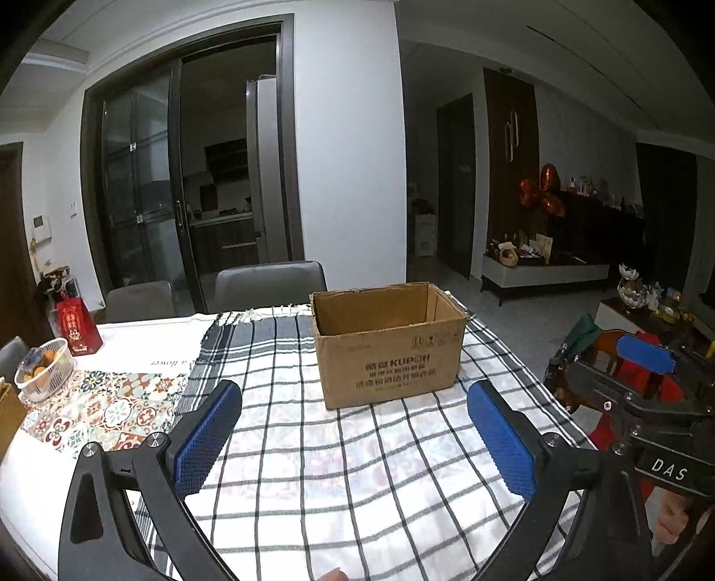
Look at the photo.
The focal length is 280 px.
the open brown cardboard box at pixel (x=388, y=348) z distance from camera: 15.2in
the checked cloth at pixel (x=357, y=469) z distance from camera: 12.8in
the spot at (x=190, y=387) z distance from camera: 18.4in
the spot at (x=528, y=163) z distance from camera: 80.5in
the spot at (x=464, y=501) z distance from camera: 10.2in
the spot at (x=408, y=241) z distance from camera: 139.7in
